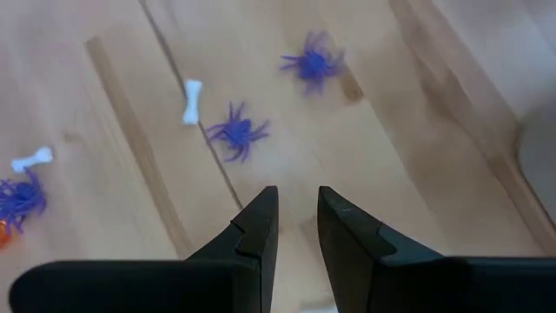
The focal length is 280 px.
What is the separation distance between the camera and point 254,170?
0.502 feet

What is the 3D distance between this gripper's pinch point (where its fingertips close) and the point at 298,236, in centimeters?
4.6

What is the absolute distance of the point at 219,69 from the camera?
0.158m

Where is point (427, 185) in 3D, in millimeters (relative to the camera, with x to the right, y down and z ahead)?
(77, 15, 140)

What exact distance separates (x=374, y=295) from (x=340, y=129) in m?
0.098

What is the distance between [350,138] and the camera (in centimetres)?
14.7

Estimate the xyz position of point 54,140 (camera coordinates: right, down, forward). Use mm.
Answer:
(-135, -9, 171)

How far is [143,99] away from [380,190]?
5.56 inches

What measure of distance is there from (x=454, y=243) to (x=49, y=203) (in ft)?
0.748

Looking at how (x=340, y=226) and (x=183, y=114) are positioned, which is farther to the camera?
(x=183, y=114)

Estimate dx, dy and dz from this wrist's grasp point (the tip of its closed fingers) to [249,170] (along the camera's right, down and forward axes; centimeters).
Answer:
(-2.4, -1.0, 4.4)

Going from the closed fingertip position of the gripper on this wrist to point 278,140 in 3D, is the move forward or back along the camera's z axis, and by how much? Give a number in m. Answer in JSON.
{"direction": "forward", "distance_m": 0.043}

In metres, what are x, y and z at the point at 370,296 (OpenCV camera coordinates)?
(0.021, 0.032, 0.063)

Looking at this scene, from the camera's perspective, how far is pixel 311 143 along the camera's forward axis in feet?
0.490

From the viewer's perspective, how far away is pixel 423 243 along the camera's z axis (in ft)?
0.458

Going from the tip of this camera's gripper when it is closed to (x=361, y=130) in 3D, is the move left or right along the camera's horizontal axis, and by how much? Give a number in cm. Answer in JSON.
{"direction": "right", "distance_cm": 3.4}

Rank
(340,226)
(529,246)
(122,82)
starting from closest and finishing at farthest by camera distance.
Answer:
(340,226)
(529,246)
(122,82)

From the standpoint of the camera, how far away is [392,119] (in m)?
0.144

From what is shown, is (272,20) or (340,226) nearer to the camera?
(340,226)

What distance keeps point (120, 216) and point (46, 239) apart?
0.168 feet

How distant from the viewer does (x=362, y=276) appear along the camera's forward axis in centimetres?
6.6

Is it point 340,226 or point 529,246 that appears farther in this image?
point 529,246

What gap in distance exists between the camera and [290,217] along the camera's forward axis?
14.9 cm

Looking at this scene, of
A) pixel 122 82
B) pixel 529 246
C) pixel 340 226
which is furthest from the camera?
pixel 122 82

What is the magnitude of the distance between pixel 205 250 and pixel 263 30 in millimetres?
131

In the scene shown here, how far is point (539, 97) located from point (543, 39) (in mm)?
28

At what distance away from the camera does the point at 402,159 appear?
5.61 inches
